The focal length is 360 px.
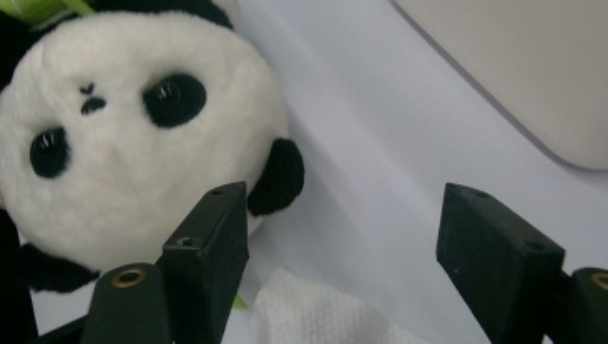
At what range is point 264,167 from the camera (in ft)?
0.542

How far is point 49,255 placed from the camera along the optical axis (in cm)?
14.7

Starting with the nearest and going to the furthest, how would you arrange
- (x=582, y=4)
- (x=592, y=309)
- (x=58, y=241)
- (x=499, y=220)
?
1. (x=592, y=309)
2. (x=499, y=220)
3. (x=58, y=241)
4. (x=582, y=4)

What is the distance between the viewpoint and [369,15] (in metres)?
0.314

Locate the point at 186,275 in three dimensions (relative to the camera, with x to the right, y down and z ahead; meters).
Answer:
(-0.022, 0.019, 0.068)

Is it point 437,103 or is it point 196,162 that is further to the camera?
point 437,103

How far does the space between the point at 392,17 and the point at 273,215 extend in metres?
0.205

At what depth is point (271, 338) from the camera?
7.06 inches

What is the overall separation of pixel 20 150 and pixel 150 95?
57 mm

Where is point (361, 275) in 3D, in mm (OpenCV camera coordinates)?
(31, 56, 194)

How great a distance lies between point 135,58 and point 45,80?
0.036 metres

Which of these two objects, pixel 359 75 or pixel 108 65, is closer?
pixel 108 65

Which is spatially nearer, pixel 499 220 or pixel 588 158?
pixel 499 220

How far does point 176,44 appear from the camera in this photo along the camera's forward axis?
0.159 metres

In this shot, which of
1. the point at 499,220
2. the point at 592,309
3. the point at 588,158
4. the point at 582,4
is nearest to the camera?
the point at 592,309

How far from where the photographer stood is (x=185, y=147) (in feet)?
0.491

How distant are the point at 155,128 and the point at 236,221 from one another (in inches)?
3.12

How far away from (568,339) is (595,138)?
210 millimetres

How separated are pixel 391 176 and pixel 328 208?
0.148 ft

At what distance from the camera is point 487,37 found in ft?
0.879

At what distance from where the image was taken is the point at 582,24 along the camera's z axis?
0.266m

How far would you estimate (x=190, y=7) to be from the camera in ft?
0.602

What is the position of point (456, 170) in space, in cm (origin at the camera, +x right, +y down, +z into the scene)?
(9.5, -0.1, 22.4)
